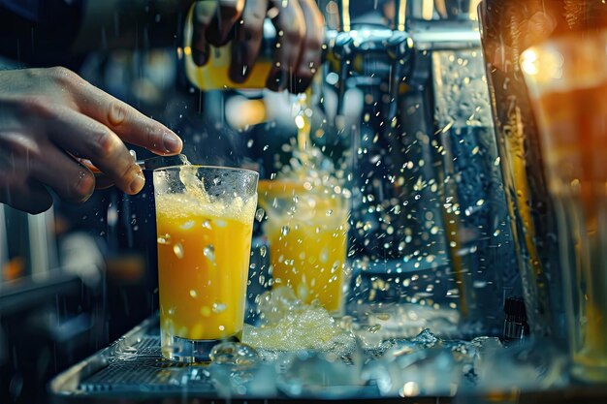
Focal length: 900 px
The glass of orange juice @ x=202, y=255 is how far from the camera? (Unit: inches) 24.9 inches
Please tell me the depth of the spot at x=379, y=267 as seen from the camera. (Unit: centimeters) 79.7 centimeters
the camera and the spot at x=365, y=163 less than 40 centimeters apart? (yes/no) no
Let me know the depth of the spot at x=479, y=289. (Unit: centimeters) 76.6 centimeters
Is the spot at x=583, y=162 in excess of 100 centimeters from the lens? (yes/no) no
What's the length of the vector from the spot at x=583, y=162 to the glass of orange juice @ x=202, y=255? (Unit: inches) 10.5 inches
